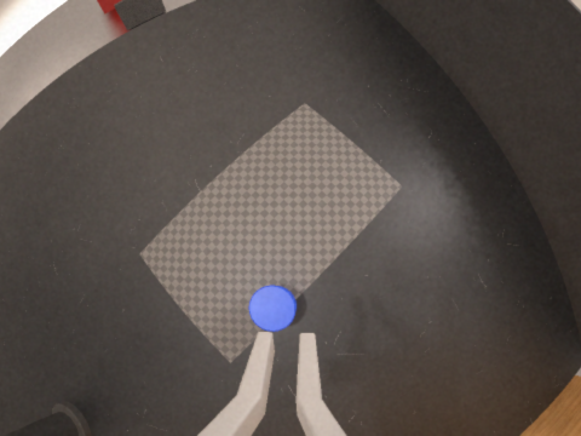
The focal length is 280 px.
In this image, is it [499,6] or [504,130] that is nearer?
[499,6]

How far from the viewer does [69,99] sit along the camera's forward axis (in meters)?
0.470

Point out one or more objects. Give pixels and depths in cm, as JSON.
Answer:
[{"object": "cylinder", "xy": [272, 308], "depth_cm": 30.0}]

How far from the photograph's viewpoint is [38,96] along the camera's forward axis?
490mm

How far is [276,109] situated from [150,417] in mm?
525

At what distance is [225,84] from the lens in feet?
1.465

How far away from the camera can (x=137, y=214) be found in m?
0.393

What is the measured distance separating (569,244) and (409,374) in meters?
0.394

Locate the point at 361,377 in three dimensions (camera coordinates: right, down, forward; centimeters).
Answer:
(9.1, 21.4, 32.6)

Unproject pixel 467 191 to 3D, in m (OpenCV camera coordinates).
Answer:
(0.282, -0.042, 0.383)

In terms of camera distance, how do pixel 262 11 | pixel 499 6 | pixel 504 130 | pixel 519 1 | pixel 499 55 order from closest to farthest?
pixel 519 1
pixel 499 6
pixel 499 55
pixel 504 130
pixel 262 11

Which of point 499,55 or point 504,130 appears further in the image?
point 504,130

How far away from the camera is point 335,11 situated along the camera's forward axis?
0.495 metres

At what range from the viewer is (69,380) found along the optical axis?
1.071 ft

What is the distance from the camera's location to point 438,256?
0.361m

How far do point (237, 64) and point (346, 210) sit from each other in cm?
33.2

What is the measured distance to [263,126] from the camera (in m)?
0.421

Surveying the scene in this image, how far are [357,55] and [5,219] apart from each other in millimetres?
841
